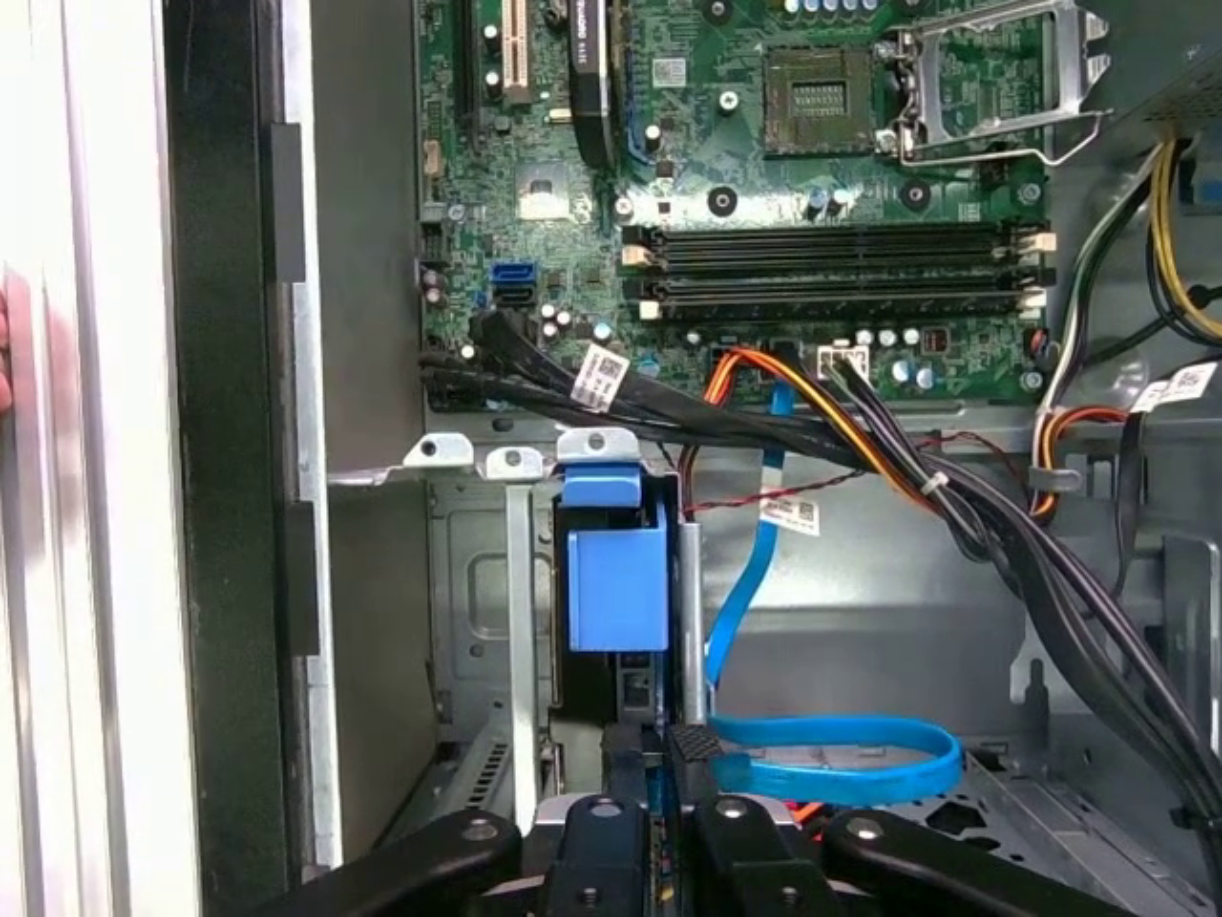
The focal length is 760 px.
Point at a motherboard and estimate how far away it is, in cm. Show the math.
Position in the image: (669, 180)
Opposite edges: (422, 201), (1047, 201)
Span in pixels = 1047 - 422 = 625 px
True span ≈ 24.5 cm
Distance = focal length * true span / span in pixels = 760 * 24.5 / 625 = 29.8 cm
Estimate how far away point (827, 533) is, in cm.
31.9
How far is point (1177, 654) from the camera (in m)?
0.290
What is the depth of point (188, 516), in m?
0.150
